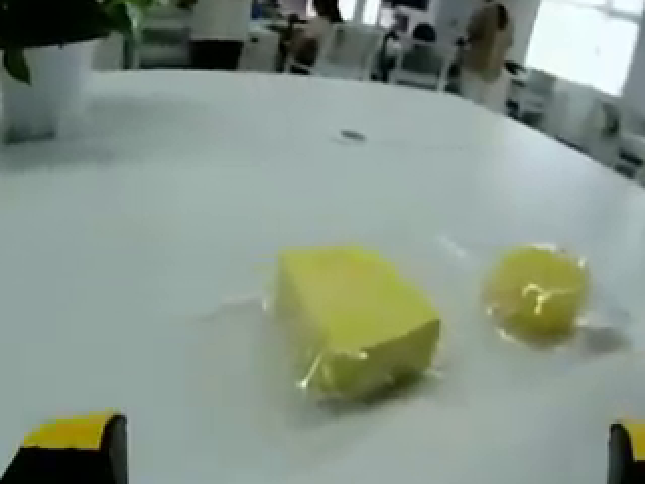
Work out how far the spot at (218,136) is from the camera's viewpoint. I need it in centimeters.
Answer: Approximately 57.0 centimeters.
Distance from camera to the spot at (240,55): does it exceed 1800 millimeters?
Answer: Yes.
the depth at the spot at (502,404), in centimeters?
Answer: Approximately 22.8 centimeters.
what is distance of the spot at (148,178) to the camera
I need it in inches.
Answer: Approximately 16.7 inches.
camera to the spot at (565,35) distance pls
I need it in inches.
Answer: Approximately 171.0 inches.
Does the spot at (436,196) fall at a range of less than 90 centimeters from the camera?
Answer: Yes.
